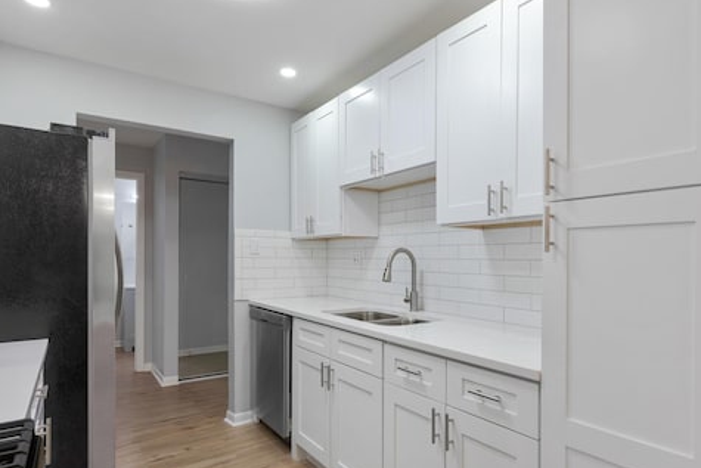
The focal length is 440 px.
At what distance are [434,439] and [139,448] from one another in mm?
2241

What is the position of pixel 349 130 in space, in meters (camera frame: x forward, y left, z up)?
(2.85, 0.00, 0.66)

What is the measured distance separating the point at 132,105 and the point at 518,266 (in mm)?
2749

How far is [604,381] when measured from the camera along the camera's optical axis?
103 cm

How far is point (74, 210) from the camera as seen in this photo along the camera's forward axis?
1.98 meters

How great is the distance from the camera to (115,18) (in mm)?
2522

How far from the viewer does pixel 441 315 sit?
2.47 metres

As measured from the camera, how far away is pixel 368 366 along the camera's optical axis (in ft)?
6.52

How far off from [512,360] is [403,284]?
1516mm

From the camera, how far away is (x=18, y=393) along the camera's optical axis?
1159 millimetres

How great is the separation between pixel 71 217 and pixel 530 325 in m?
2.07

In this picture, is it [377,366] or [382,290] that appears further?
[382,290]

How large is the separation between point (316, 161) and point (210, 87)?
97 centimetres

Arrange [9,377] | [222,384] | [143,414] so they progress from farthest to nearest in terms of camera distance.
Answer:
[222,384] → [143,414] → [9,377]

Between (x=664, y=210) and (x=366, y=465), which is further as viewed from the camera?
(x=366, y=465)

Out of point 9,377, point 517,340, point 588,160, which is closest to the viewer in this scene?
point 588,160

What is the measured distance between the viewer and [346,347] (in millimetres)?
2166

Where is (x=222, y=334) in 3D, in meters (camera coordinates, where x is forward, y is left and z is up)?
(5.51, 1.57, -1.26)

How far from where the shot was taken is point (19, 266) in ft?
6.10

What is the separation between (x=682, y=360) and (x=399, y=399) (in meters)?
1.12

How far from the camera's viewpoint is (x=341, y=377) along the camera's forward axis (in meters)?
2.19

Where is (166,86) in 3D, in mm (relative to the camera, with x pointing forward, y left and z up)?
(3300, 1292, 1039)

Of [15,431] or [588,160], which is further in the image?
[588,160]
